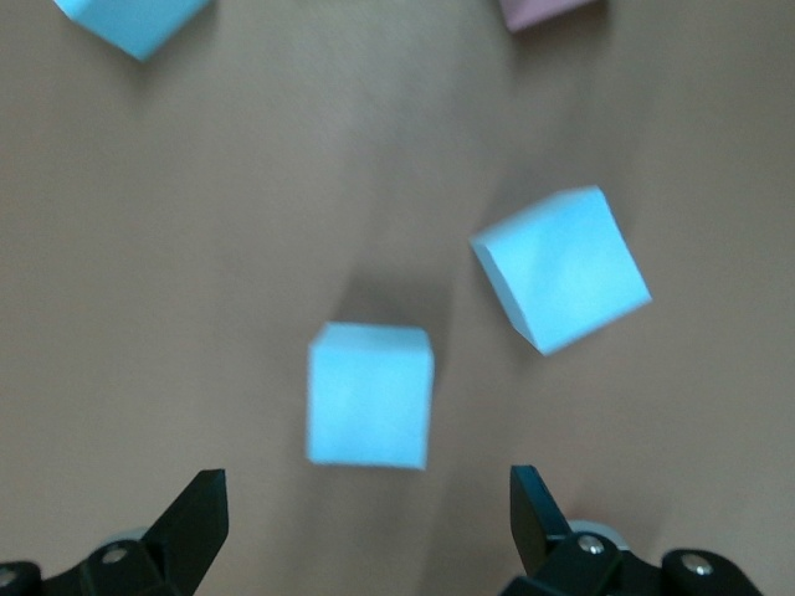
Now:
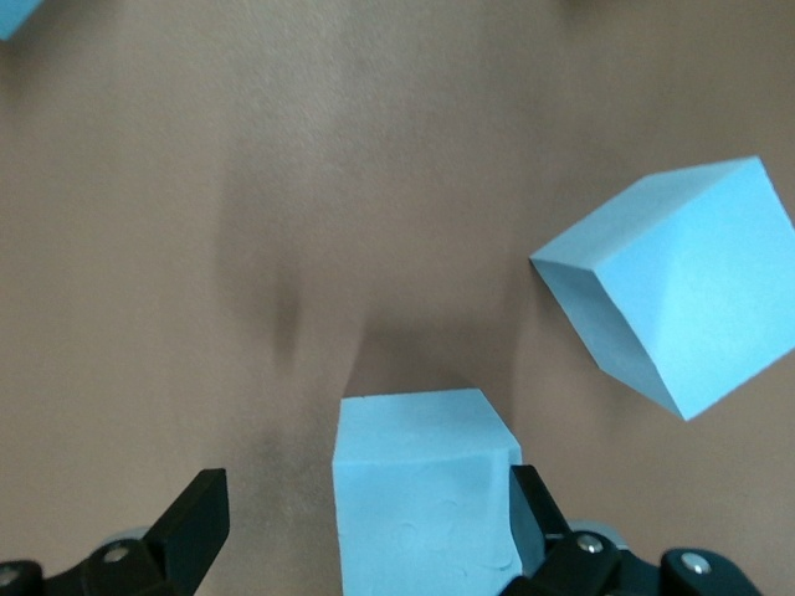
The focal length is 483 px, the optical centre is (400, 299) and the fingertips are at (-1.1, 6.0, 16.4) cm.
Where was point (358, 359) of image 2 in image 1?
[343, 298]
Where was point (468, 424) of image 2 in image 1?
[407, 343]
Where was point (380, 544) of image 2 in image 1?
[338, 409]
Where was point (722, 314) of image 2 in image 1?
[572, 289]
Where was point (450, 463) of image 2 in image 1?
[389, 361]
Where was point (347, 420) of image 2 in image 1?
[327, 331]
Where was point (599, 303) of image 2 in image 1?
[497, 274]
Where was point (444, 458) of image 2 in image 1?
[385, 357]
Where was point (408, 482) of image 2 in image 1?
[359, 368]
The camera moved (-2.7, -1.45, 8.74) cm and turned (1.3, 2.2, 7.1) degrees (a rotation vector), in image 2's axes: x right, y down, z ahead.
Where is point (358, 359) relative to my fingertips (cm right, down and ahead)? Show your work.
Match in image 1: (343, 298)
Lens distortion: small
Corrected for the turn = (343, 298) rotated by (-1.3, -2.2, -7.1) degrees = (325, 317)
Shift in y = 317 - 359 = -42 px
Pixels from centre = 317 - 299 = 18 px
Depth = (focal length * move down - pixels from centre * move ahead) / shift = (483 * (-1.45) - 18 * 8.74) / (-42) = (-700.35 - 157.32) / (-42) = -857.67 / (-42) = 20.4 cm
Right of the camera = (x - centre x) * depth / focal length = (358 - 400) * 20.4 / 483 = -1.8 cm
Down from the camera = (y - centre y) * depth / focal length = (359 - 299) * 20.4 / 483 = 2.5 cm
Offset = (right, down, depth) - fingertips = (-1.8, 2.5, 20.4) - (-1.1, 6.0, 16.4) = (-0.7, -3.5, 4.0) cm
If I closed now, would that point be between the fingertips? no
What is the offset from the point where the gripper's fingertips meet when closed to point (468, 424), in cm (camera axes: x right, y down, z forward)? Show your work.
Match in image 1: (407, 343)
Lens distortion: small
Corrected for the turn = (407, 343) rotated by (-1.3, -2.2, -7.1) degrees = (395, 354)
Shift in x = 395 - 468 = -73 px
Pixels from centre = 395 - 400 = -5 px
Depth = (focal length * move right - pixels from centre * move ahead) / shift = (483 * (-2.7) - (-5) * 8.74) / (-73) = (-1304.1 - (-43.7)) / (-73) = -1260.4 / (-73) = 17.3 cm
Right of the camera = (x - centre x) * depth / focal length = (468 - 400) * 17.3 / 483 = 2.4 cm
Down from the camera = (y - centre y) * depth / focal length = (424 - 299) * 17.3 / 483 = 4.5 cm
Offset = (right, down, depth) - fingertips = (2.4, 4.5, 17.3) - (-1.1, 6.0, 16.4) = (3.5, -1.5, 0.9) cm
If I closed now, would that point be between the fingertips? maybe
